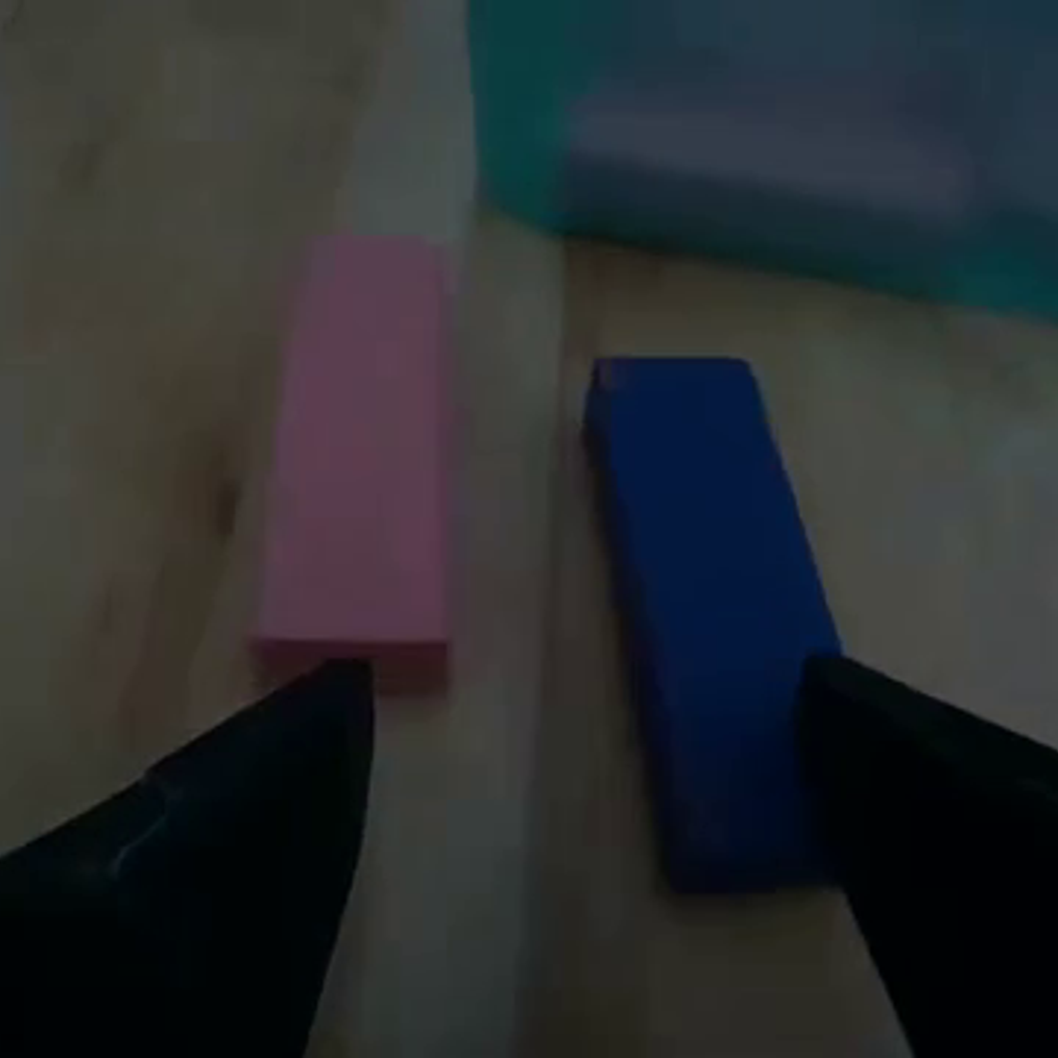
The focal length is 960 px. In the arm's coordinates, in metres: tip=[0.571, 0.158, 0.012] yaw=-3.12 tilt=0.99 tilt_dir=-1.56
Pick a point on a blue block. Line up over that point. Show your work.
Blue block: pixel (712, 559)
Spot straight below the gripper: (579, 758)
Gap right in the picture ≈ 0.019 m
Gap up in the picture ≈ 0.024 m
Picture right, in the arm's axes = (cos(yaw), sin(yaw)) = (cos(-3.12), sin(-3.12)) = (-1.000, -0.022)
Picture up, in the arm's axes = (-sin(yaw), cos(yaw)) = (0.022, -1.000)
Move = gap right × picture right + gap up × picture up = 0.019 × (-1.000, -0.022) + 0.024 × (0.022, -1.000) = (-0.018, -0.024) m
New position = tip + move = (0.571, 0.158) + (-0.018, -0.024) = (0.553, 0.134) m
Distance to move = √((-0.018)² + (-0.024)²) = 0.030 m
Lined up already (within 0.02 m)? 0.030 ≥ 0.02, so no
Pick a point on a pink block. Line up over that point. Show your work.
Pink block: pixel (354, 598)
Spot straight below the gripper: (579, 758)
Gap right in the picture ≈ -0.030 m
Gap up in the picture ≈ 0.016 m
Picture right, in the arm's axes = (cos(yaw), sin(yaw)) = (cos(-3.12), sin(-3.12)) = (-1.000, -0.022)
Picture up, in the arm's axes = (-sin(yaw), cos(yaw)) = (0.022, -1.000)
Move = gap right × picture right + gap up × picture up = -0.030 × (-1.000, -0.022) + 0.016 × (0.022, -1.000) = (0.030, -0.015) m
New position = tip + move = (0.571, 0.158) + (0.030, -0.015) = (0.601, 0.143) m
Distance to move = √(0.030² + (-0.015)²) = 0.034 m
Lined up already (within 0.02 m)? 0.034 ≥ 0.02, so no
